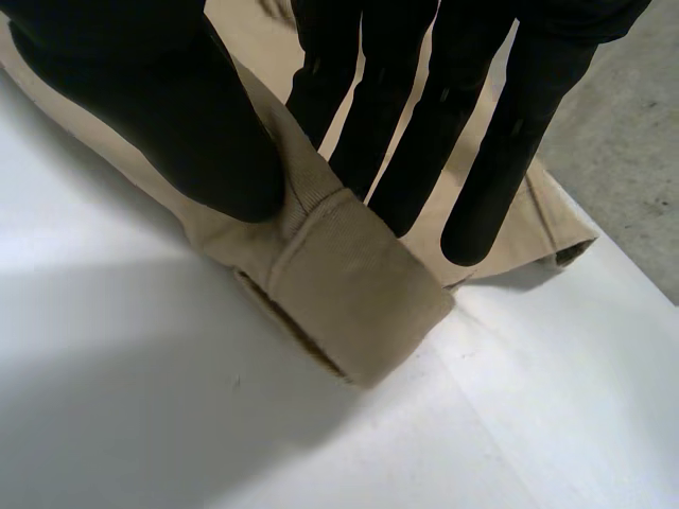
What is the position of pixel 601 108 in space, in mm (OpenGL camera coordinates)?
(384, 206, -599)

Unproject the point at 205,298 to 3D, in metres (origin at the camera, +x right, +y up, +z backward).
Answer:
(-0.054, -0.020, -0.172)

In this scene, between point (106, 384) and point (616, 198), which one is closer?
point (106, 384)

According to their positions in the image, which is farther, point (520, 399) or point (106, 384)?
point (520, 399)

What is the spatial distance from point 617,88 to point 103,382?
27.81 inches

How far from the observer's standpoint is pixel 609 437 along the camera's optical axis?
26.1cm

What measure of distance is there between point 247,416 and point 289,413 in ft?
0.055

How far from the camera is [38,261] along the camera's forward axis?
0.150m

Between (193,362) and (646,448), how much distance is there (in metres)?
0.300

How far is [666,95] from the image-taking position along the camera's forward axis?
1.789ft

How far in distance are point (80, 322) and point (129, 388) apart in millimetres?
30

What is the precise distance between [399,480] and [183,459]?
0.087 metres

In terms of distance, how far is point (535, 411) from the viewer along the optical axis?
23.9 centimetres

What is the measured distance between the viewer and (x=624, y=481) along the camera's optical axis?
0.245m

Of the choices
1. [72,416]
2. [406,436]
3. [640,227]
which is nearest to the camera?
[72,416]

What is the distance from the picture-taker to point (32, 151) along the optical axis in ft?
0.568

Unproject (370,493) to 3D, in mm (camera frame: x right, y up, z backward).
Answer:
(14, -94, -161)

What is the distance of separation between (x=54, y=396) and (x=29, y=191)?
83 mm

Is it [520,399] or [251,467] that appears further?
[520,399]

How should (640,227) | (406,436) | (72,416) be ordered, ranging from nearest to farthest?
(72,416) → (406,436) → (640,227)

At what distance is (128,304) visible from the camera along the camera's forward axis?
157mm

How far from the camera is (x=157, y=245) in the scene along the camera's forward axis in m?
0.175

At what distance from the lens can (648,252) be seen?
22.28 inches
